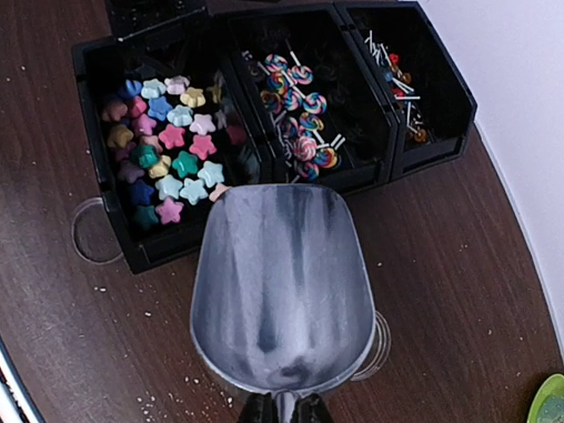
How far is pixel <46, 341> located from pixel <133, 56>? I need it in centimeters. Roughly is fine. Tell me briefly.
About 28cm.

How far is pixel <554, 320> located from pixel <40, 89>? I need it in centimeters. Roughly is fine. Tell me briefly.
About 86cm.

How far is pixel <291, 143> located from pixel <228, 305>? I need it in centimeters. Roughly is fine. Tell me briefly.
About 25cm.

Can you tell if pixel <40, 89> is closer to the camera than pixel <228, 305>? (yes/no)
no

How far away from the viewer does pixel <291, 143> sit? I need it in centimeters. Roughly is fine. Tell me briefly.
That's 35cm.

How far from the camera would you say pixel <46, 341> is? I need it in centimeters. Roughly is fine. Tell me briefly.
I'd say 30cm.

